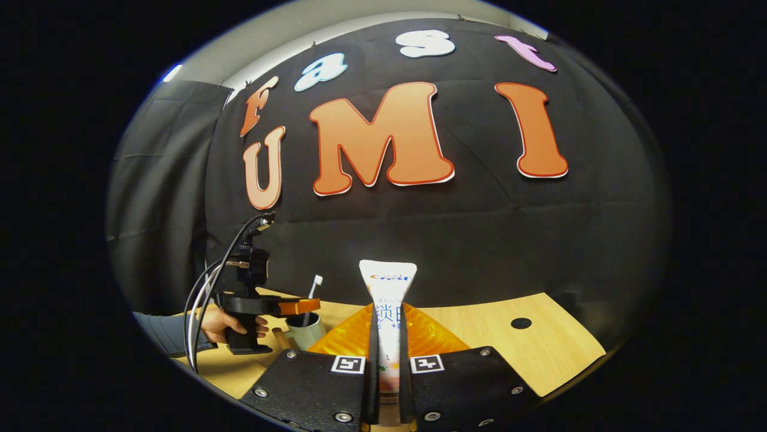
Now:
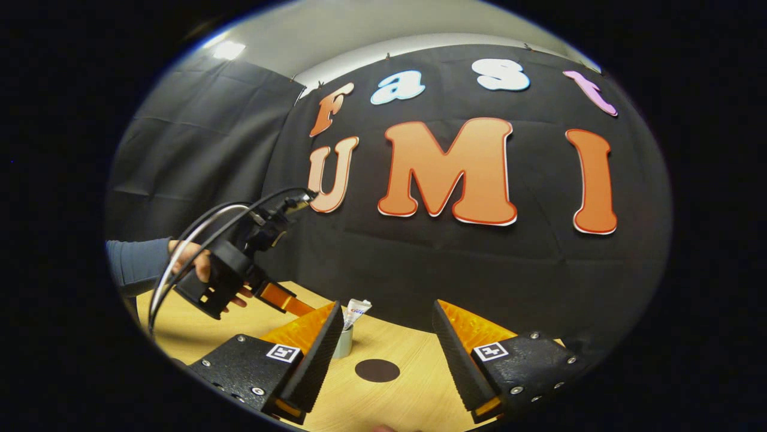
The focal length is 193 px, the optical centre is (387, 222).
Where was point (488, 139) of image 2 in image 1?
[412, 102]
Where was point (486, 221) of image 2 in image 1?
[424, 180]
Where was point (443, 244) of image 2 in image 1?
[387, 213]
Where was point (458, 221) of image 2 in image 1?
[396, 186]
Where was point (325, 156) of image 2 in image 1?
[257, 152]
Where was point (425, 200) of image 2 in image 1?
[358, 172]
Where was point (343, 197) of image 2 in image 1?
[279, 189]
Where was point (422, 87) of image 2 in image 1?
[344, 67]
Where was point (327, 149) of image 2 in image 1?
[257, 144]
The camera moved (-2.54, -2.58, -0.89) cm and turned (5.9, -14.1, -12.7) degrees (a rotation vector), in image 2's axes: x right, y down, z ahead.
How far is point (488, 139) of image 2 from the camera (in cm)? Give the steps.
Match in image 1: (412, 102)
Lens distortion: too large to triangulate
Estimated depth ≈ 36.6 cm
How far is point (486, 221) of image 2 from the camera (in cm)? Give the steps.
Match in image 1: (424, 180)
Lens distortion: too large to triangulate
Estimated depth ≈ 37.2 cm
